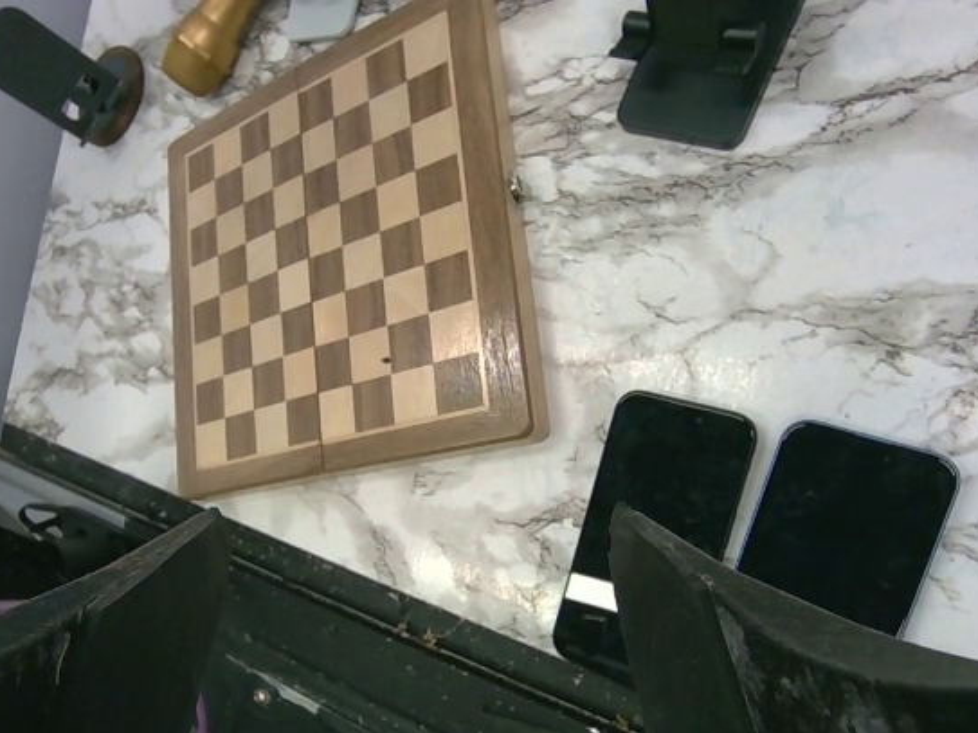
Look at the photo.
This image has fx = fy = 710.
Question: After a horizontal flip of this photo, the gripper would be on which side of the phone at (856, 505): right or left?
Answer: right

Question: Which side edge of the image, right or left, would the phone reach if pushed sideways along the longest route out?
Answer: left

